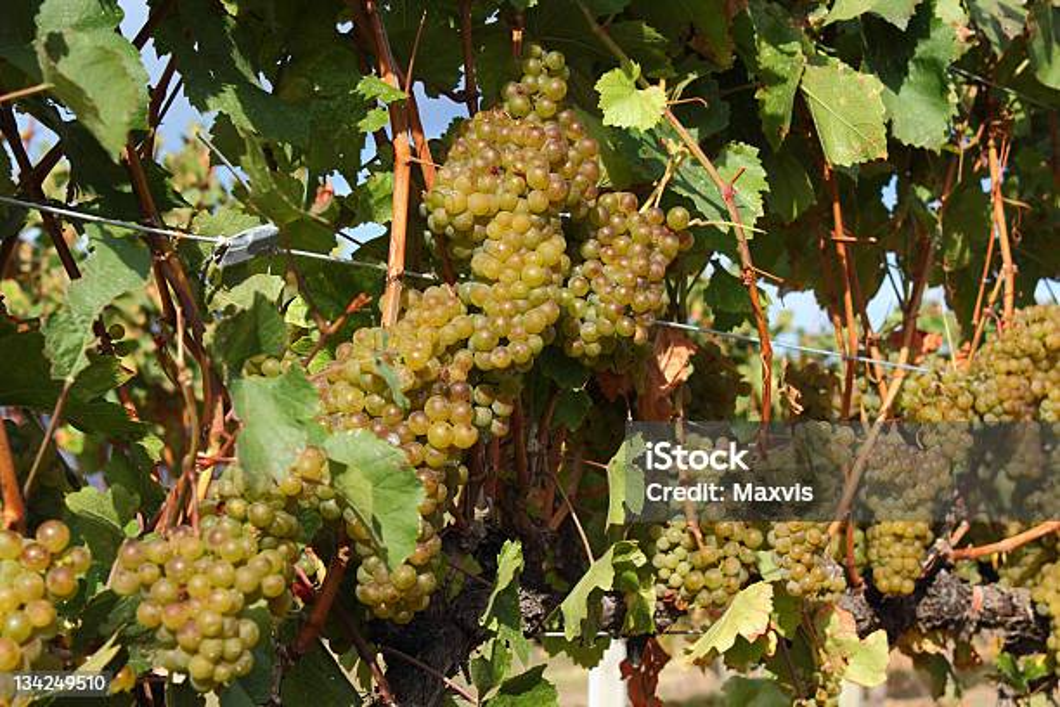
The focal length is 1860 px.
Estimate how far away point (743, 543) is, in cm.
128.2
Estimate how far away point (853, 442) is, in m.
1.43
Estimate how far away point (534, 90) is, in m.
1.09
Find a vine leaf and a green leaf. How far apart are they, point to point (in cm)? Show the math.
Vine leaf: pixel (92, 298), depth: about 90.7 cm
Green leaf: pixel (503, 622), depth: about 109.8 cm
Difference in the image plane: about 27.1 cm
Depth difference = 109.8 - 90.7 = 19.1 cm
Straight-line distance = sqrt(difference in the image plane^2 + depth difference^2) = sqrt(27.1^2 + 19.1^2) = 33.2 cm
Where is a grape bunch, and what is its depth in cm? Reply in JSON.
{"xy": [205, 595], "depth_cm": 86.6}
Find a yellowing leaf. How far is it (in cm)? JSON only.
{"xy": [736, 622], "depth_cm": 120.6}
